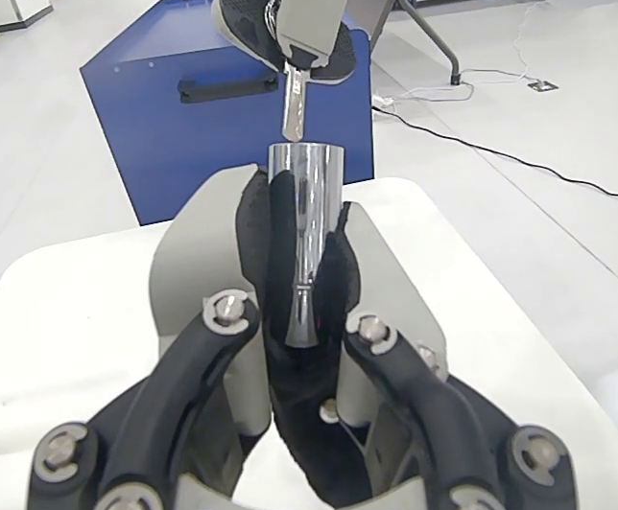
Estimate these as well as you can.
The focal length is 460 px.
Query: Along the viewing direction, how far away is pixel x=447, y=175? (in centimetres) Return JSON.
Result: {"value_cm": 183.9}
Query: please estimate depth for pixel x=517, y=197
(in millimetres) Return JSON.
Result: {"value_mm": 1657}
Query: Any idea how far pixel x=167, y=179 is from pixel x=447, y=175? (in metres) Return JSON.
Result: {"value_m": 1.385}
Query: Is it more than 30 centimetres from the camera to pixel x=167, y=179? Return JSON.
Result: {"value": true}
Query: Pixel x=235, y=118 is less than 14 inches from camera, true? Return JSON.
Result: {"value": false}
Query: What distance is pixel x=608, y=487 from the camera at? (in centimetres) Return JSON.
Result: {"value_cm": 33.3}
